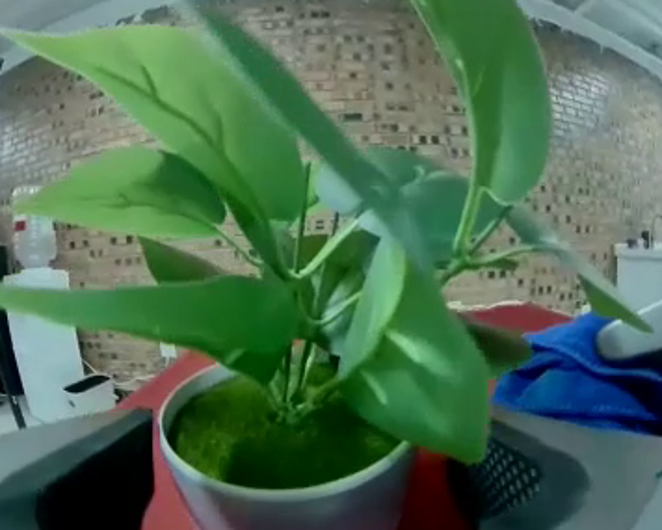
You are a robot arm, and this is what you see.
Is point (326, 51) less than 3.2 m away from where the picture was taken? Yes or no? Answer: Yes
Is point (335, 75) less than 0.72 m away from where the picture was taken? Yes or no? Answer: No
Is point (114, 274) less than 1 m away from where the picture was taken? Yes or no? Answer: No
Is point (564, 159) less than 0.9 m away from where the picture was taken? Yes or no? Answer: No
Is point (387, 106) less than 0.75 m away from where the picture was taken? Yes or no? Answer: No
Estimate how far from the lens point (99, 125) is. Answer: 1485 mm
